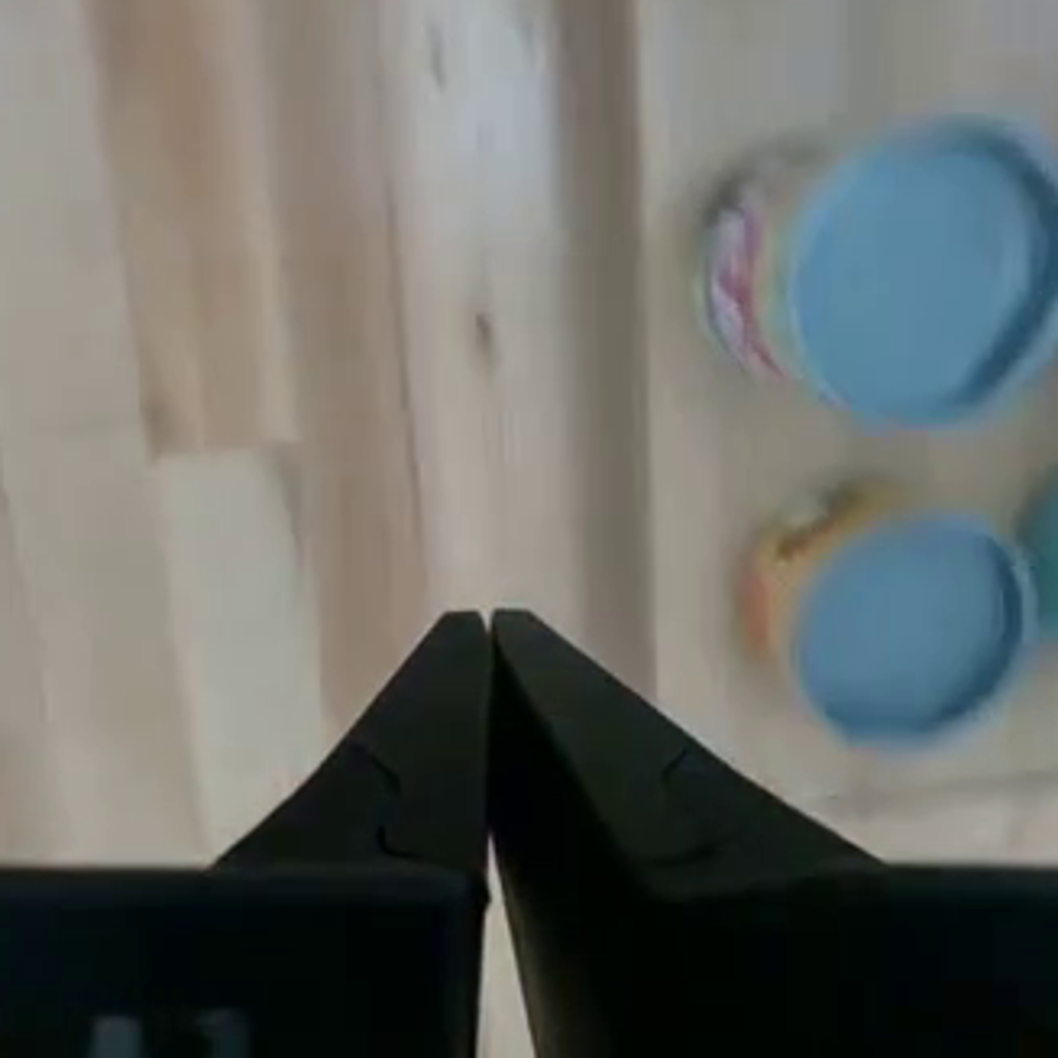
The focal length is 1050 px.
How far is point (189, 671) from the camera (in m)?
0.330
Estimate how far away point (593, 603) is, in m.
0.336
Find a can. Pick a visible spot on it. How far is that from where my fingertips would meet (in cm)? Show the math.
Where the fingertips would meet: pixel (486, 662), depth ≈ 10.9 cm
Can: pixel (884, 587), depth ≈ 26.4 cm
Ahead = object depth − fingertip depth = 26.4 − 10.9 = 15.5 cm
Right of the fingertips ≈ 11.6 cm
Down from the fingertips ≈ 0.8 cm
Distance = √(ahead² + right² + down²) = √(15.5² + 11.6² + 0.8²) = 19.4 cm
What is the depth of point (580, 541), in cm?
33.0
